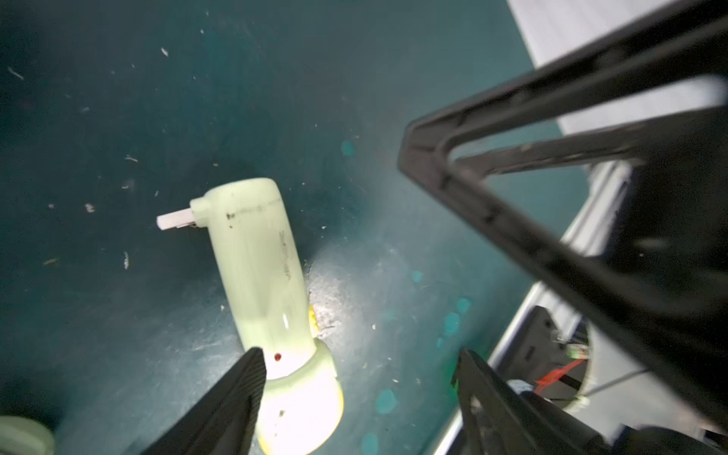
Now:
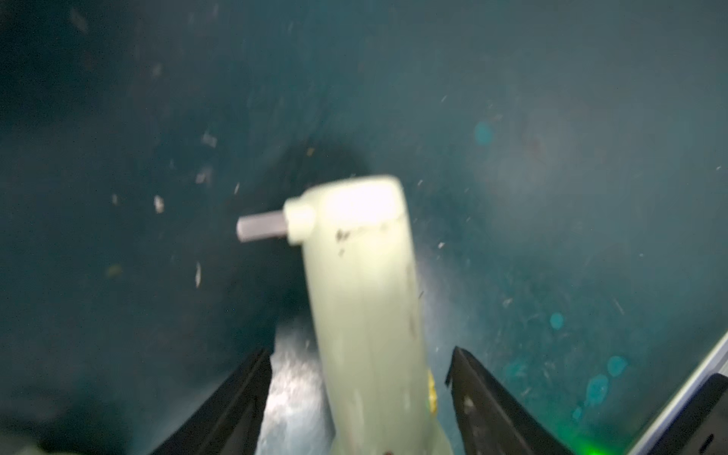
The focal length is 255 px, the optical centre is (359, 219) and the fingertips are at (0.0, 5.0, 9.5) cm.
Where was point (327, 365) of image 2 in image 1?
[233, 307]
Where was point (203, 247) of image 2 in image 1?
[130, 239]
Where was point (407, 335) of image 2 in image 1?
[284, 277]
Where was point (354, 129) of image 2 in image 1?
[249, 148]
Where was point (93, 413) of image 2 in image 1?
[32, 381]
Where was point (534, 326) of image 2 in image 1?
[401, 281]
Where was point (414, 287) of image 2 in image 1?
[289, 247]
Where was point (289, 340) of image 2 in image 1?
[209, 306]
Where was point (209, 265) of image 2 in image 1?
[135, 252]
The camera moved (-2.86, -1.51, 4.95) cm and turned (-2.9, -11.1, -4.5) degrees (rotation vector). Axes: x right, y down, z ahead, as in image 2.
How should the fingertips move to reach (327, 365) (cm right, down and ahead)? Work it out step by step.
In image 1: (233, 307)
Lens distortion: small
With the camera's turn undone = (233, 307) rotated by (2.9, 11.1, 4.5) degrees = (286, 280)
Shift in y = 280 - 365 = -85 px
Pixels from centre = 280 - 219 = 61 px
Depth = (focal length * move down - pixels from centre * move ahead) / shift = (255 * (-1.51) - 61 * 4.95) / (-85) = (-385.05 - 301.95) / (-85) = -687 / (-85) = 8.1 cm
Right of the camera ≈ -1.0 cm
Down from the camera ≈ 4.3 cm
Offset = (right, down, depth) - fingertips = (-1.0, 4.3, 8.1) - (0.0, 5.0, 9.5) = (-1.0, -0.7, -1.4) cm
Between the fingers? maybe
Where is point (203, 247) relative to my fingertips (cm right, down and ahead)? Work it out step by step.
In image 1: (130, 239)
Lens distortion: small
With the camera's turn undone = (130, 239) rotated by (2.9, 11.1, 4.5) degrees = (207, 210)
Shift in y = 210 - 247 = -37 px
Pixels from centre = 210 - 219 = -9 px
Depth = (focal length * move down - pixels from centre * move ahead) / shift = (255 * (-1.51) - (-9) * 4.95) / (-37) = (-385.05 - (-44.55)) / (-37) = -340.5 / (-37) = 9.2 cm
Right of the camera = (x - centre x) * depth / focal length = (203 - 359) * 9.2 / 255 = -5.6 cm
Down from the camera = (y - centre y) * depth / focal length = (247 - 219) * 9.2 / 255 = 1.0 cm
Offset = (right, down, depth) - fingertips = (-5.6, 1.0, 9.2) - (0.0, 5.0, 9.5) = (-5.6, -4.0, -0.3) cm
Between the fingers? no
